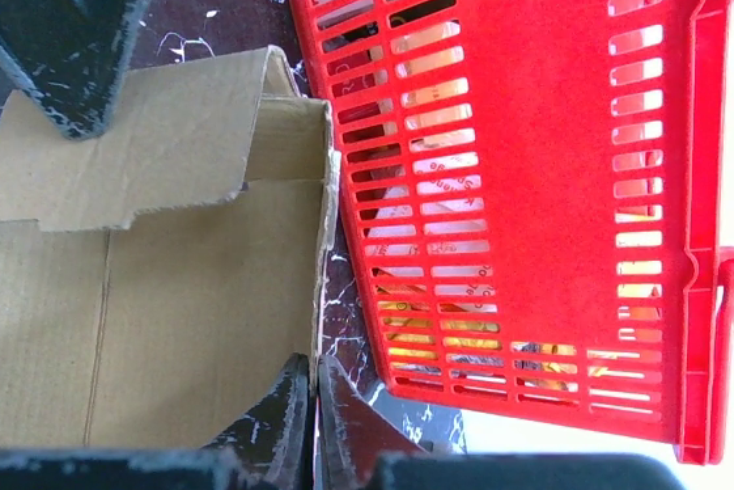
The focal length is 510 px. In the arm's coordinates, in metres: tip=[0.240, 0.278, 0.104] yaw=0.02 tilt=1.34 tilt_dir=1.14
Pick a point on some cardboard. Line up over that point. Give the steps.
Cardboard: pixel (75, 330)
Going straight down, the gripper lands at: (205, 374)
Gap right in the picture ~ -0.017 m
Gap up in the picture ~ 0.015 m
Picture right, in the arm's axes = (cos(yaw), sin(yaw)) = (cos(0.02), sin(0.02)) = (1.000, 0.020)
Picture up, in the arm's axes = (-sin(yaw), cos(yaw)) = (-0.020, 1.000)
Move = gap right * picture right + gap up * picture up = -0.017 * (1.000, 0.020) + 0.015 * (-0.020, 1.000) = (-0.017, 0.015) m
New position = tip + move = (0.240, 0.278) + (-0.017, 0.015) = (0.223, 0.293) m
Distance to move = sqrt((-0.017)**2 + 0.015**2) = 0.023 m
Lined up before the move (within 0.02 m)? 0.023 >= 0.02, so no
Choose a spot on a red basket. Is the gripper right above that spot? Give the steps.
Red basket: pixel (529, 143)
Going straight down, the gripper lands at: (205, 374)
Gap right in the picture ~ 0.174 m
Gap up in the picture ~ 0.143 m
Picture right, in the arm's axes = (cos(yaw), sin(yaw)) = (cos(0.02), sin(0.02)) = (1.000, 0.020)
Picture up, in the arm's axes = (-sin(yaw), cos(yaw)) = (-0.020, 1.000)
Move = gap right * picture right + gap up * picture up = 0.174 * (1.000, 0.020) + 0.143 * (-0.020, 1.000) = (0.171, 0.146) m
New position = tip + move = (0.240, 0.278) + (0.171, 0.146) = (0.411, 0.424) m
Distance to move = sqrt(0.171**2 + 0.146**2) = 0.225 m
Lined up (within 0.02 m)? 0.225 >= 0.02, so no
